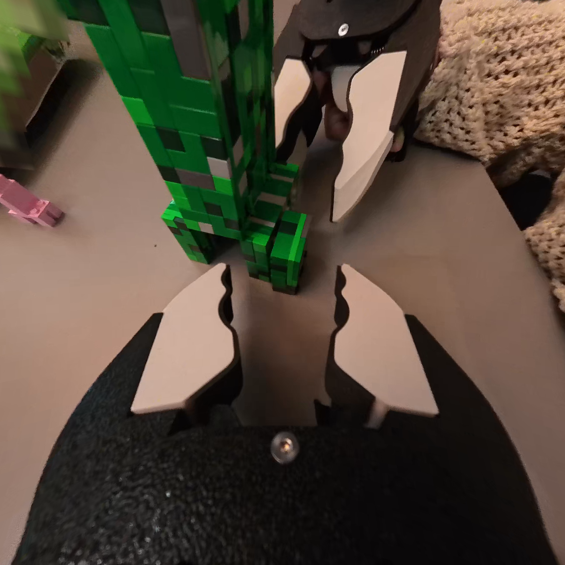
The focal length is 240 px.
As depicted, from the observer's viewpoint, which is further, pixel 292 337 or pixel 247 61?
pixel 292 337

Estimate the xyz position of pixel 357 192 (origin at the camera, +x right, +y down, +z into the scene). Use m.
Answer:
(0.045, -0.054, 0.143)

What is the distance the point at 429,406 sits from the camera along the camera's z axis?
0.061 metres

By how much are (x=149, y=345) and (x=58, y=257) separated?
0.546 feet

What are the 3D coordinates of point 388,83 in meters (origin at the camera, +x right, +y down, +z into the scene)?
(0.058, -0.109, 0.130)

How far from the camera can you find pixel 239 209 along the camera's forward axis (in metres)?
0.113

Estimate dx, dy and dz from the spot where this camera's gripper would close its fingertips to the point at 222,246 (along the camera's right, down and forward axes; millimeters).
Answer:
(-47, -19, 41)

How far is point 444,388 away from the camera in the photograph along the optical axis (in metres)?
0.065

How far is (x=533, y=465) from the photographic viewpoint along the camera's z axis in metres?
0.129

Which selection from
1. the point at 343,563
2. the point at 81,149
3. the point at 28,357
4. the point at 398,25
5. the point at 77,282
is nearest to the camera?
the point at 343,563

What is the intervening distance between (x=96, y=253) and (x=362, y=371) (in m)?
0.205

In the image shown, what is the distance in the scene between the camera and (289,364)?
0.491ft

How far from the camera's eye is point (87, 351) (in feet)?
0.496

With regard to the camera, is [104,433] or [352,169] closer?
[104,433]

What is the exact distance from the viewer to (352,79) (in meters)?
0.138

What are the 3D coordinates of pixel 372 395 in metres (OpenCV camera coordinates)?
(0.024, 0.030, 0.063)

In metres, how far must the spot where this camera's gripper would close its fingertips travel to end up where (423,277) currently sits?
0.109

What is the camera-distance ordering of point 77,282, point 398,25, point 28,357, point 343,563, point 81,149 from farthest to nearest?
point 81,149, point 77,282, point 28,357, point 398,25, point 343,563

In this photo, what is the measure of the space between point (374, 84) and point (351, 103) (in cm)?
1.4

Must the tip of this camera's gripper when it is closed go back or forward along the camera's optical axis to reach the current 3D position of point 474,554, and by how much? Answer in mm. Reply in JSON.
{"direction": "back", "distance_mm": 107}

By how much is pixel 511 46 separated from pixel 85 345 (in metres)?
0.371

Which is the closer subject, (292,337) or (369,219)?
(292,337)

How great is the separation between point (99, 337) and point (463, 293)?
252mm

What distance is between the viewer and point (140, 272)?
17.5cm

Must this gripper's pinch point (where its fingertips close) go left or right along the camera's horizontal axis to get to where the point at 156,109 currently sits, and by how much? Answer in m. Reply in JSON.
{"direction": "left", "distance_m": 0.041}

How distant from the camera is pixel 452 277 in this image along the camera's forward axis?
176 mm

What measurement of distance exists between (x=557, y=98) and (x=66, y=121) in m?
0.445
